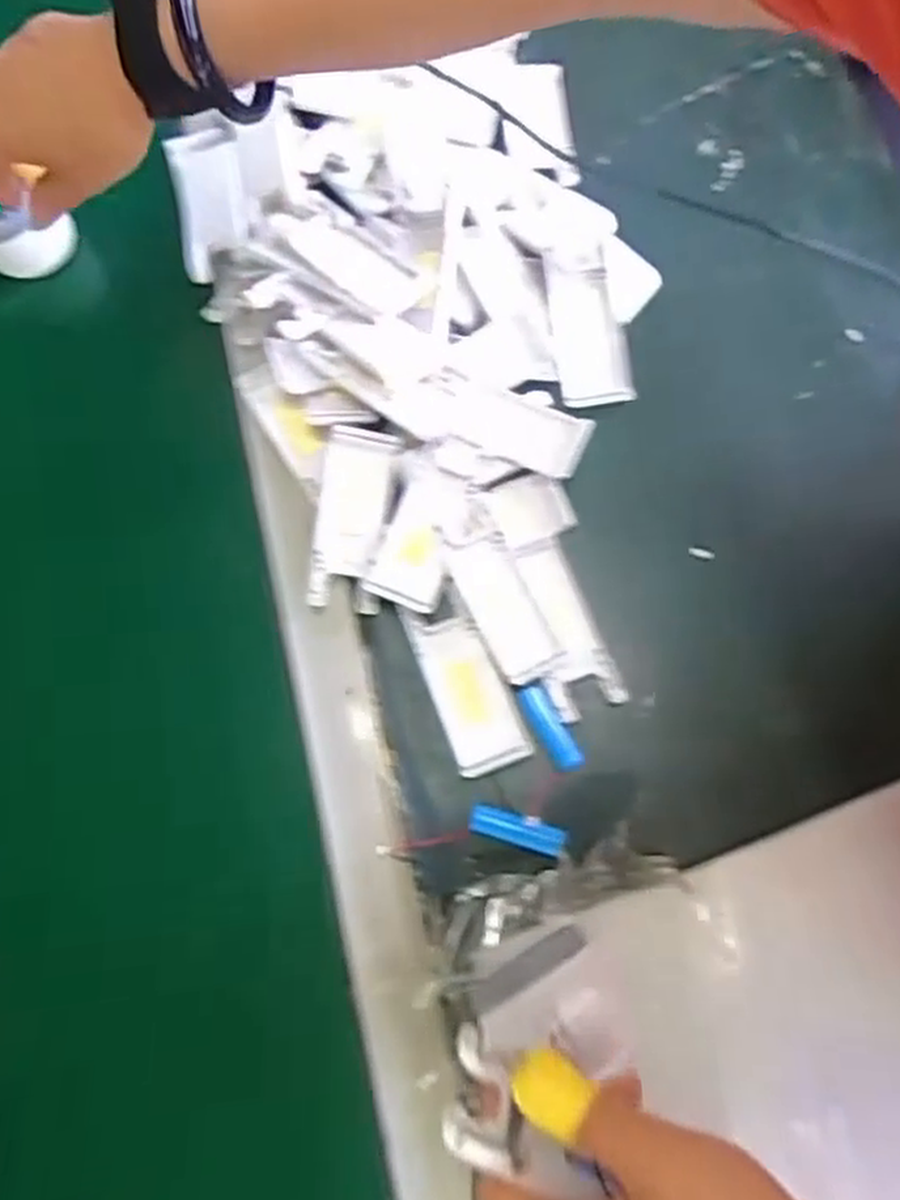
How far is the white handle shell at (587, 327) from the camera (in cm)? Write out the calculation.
Edge pixels: (572, 250), (599, 407)
True size ≈ 9.9 cm
Size in the image = √((599 − 572)² + (407 − 250)²) = 159 px
Focal length ≈ 900 px
Distance = focal length × true size ÷ size in the image = 900 × 9.9 ÷ 159 = 56.0 cm
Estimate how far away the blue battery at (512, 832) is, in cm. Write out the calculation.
Edge pixels: (469, 816), (567, 847)
True size ≈ 5.5 cm
Size in the image = √((567 − 469)² + (847 − 816)²) = 103 px
Distance = focal length × true size ÷ size in the image = 900 × 5.5 ÷ 103 = 48.1 cm
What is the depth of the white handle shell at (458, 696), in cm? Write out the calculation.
Edge pixels: (410, 613), (475, 778)
True size ≈ 10.0 cm
Size in the image = √((475 − 410)² + (778 − 613)²) = 177 px
Distance = focal length × true size ÷ size in the image = 900 × 10.0 ÷ 177 = 50.8 cm
